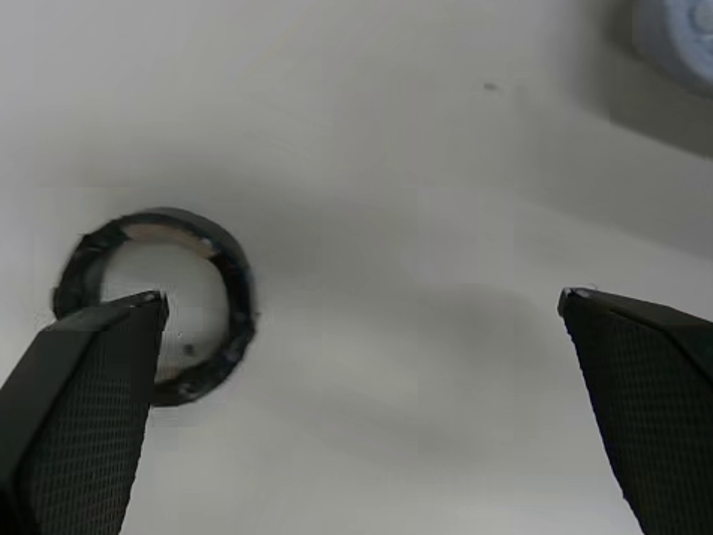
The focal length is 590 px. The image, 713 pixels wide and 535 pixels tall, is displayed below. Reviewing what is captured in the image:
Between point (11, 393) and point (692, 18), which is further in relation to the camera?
point (692, 18)

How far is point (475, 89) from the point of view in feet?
0.408

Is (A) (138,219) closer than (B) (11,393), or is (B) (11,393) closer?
(B) (11,393)

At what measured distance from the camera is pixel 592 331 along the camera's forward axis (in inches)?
3.80

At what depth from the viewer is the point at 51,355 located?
2.66 inches

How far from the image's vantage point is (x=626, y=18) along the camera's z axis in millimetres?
121

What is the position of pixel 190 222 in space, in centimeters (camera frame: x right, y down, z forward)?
(-3.5, -1.0, 12.4)

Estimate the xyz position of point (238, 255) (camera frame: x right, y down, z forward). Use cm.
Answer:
(-2.5, -0.3, 12.5)

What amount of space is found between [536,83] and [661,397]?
0.072m

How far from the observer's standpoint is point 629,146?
0.412 feet

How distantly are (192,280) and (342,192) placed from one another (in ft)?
0.122

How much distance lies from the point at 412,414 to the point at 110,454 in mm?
67

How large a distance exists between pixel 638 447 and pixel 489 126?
7.0 centimetres

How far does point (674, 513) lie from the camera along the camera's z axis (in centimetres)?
7.4

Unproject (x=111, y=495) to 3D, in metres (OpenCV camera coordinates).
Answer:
(-0.032, 0.029, 0.075)

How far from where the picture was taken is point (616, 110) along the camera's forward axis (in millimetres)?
124

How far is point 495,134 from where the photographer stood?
126 millimetres

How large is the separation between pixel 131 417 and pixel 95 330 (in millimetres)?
16

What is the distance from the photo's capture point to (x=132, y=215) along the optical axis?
0.122 m
